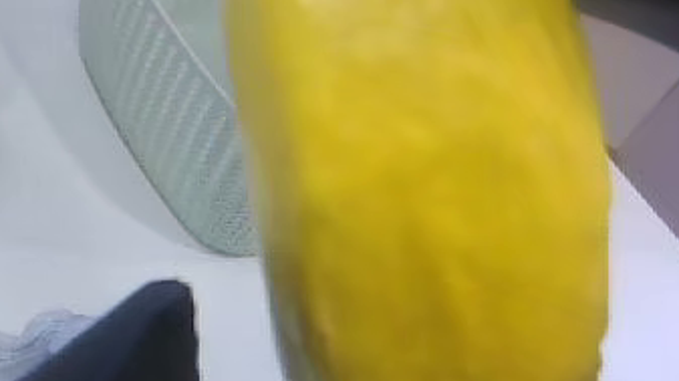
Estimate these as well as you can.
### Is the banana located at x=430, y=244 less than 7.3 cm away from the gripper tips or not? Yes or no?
Yes.

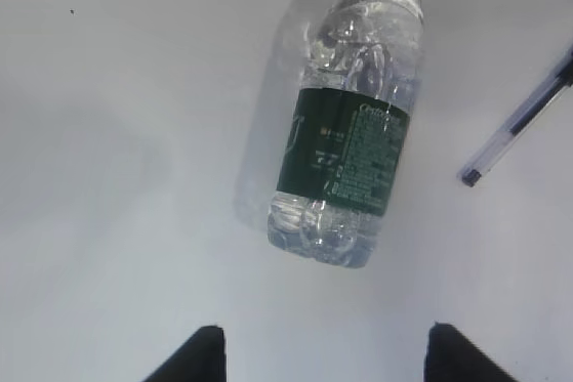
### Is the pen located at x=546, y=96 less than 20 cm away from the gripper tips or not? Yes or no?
No.

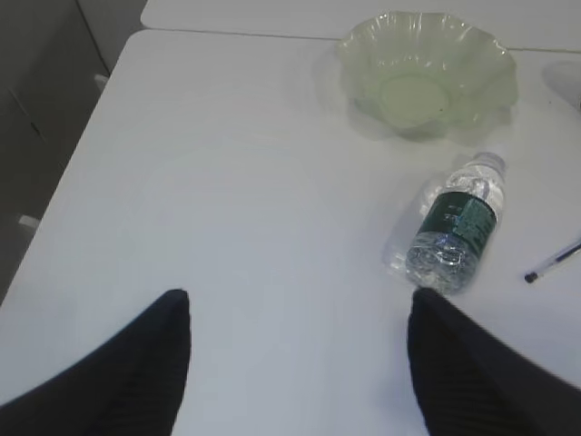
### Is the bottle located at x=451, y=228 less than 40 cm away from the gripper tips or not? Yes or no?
Yes.

